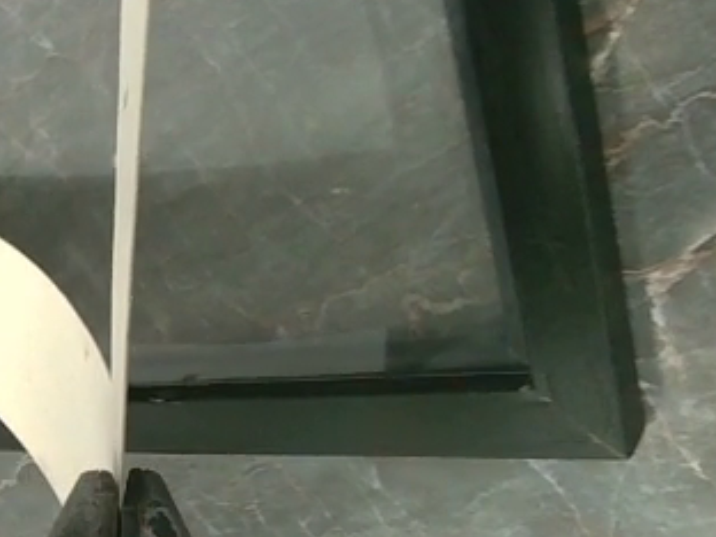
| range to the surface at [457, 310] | 215 mm |
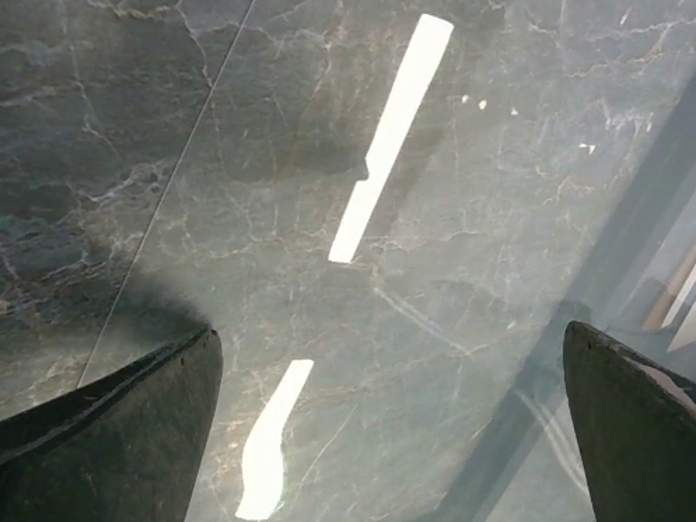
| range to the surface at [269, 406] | 180 mm |
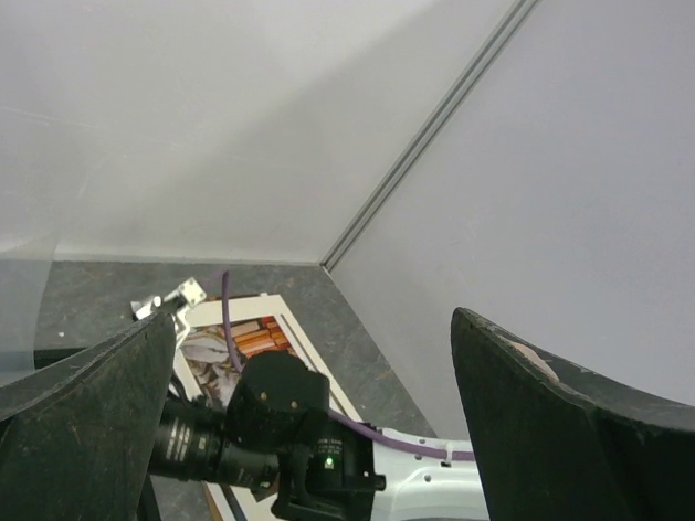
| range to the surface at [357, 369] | 982 mm |
